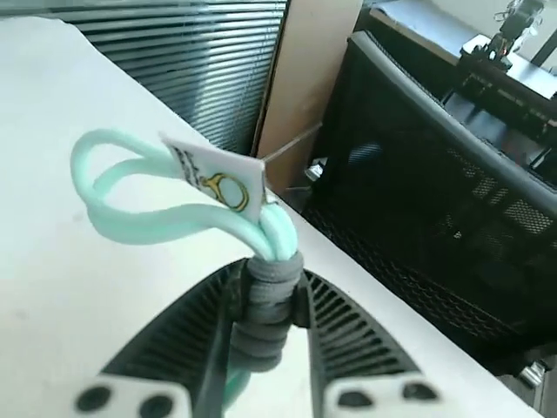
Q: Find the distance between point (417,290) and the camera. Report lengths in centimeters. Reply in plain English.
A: Seen from the camera, point (417,290) lies at a depth of 61cm.
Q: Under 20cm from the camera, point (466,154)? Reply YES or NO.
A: NO
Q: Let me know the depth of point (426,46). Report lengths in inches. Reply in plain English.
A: Looking through the camera, point (426,46) is about 50in away.
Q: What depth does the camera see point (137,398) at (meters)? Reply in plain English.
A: The estimated depth of point (137,398) from the camera is 0.07m.
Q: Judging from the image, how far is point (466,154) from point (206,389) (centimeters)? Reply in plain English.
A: The straight-line distance between point (466,154) and point (206,389) is 37cm.
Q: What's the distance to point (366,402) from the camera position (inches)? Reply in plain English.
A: The camera is separated from point (366,402) by 3in.
